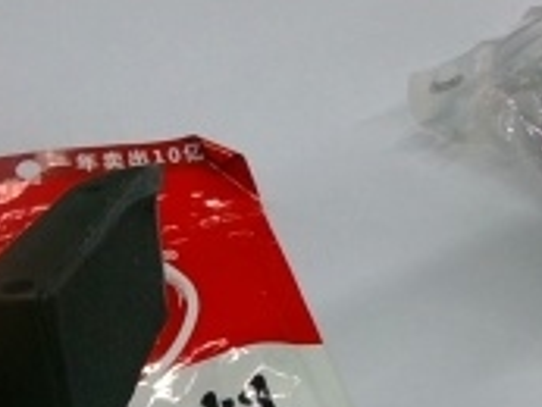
**Question:** Is the point at column 462, row 283 further away from the camera than the point at column 198, row 32?
**Answer:** no

**Question:** Along the viewing direction, how far away is the point at column 437, row 255? Round it.
**Answer:** 25 centimeters

**Question:** Along the viewing direction, how far away is the point at column 480, row 14? Round it.
**Answer:** 43 centimeters

